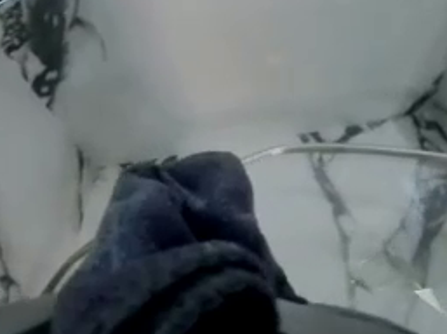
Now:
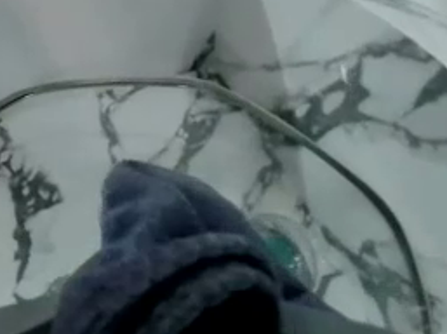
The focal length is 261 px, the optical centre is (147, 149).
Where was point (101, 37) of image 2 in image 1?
[330, 71]
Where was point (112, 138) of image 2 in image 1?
[335, 202]
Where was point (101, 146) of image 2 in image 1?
[324, 213]
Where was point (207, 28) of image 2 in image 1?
[437, 69]
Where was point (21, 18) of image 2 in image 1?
[241, 38]
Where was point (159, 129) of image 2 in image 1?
[392, 196]
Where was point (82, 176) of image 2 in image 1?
[306, 254]
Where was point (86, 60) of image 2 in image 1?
[303, 96]
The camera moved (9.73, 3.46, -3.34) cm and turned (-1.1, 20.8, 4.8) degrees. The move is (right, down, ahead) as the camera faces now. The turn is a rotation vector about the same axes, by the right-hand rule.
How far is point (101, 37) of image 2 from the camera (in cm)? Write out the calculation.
In image 1: (330, 71)
Lens distortion: too large to triangulate
Depth ~ 21.8 cm
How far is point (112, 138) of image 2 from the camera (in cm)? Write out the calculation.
In image 1: (335, 202)
Lens distortion: too large to triangulate
Depth ~ 22.3 cm
